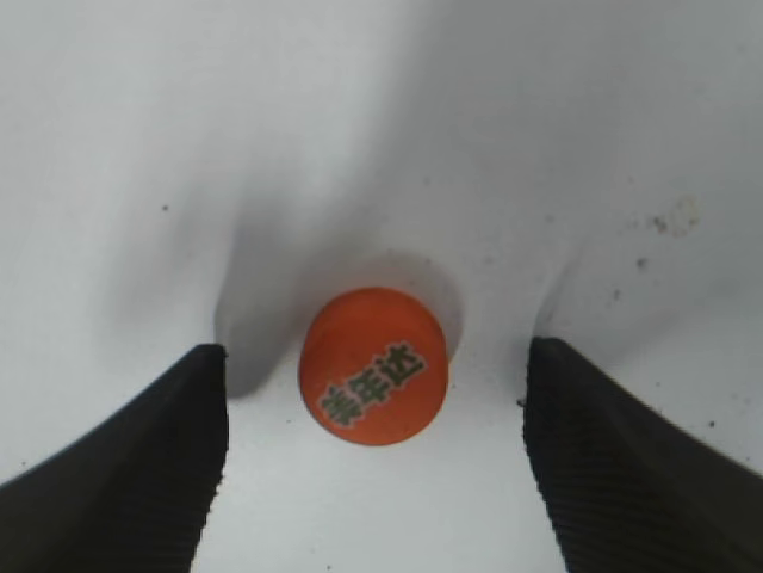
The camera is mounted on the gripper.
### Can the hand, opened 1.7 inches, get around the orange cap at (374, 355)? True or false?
True

